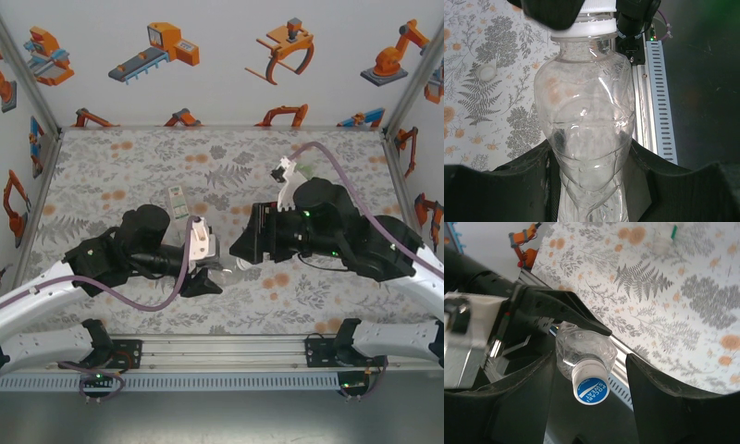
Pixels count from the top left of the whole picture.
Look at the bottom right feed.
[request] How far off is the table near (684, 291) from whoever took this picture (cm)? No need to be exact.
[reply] approx. 40cm
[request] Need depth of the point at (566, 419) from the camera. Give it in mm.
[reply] approx. 615mm
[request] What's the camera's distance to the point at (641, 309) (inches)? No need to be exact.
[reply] approx. 18in
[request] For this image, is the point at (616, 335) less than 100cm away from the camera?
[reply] yes
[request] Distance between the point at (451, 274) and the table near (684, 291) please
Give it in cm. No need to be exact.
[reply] approx. 41cm
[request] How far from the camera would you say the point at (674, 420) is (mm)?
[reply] approx. 62mm
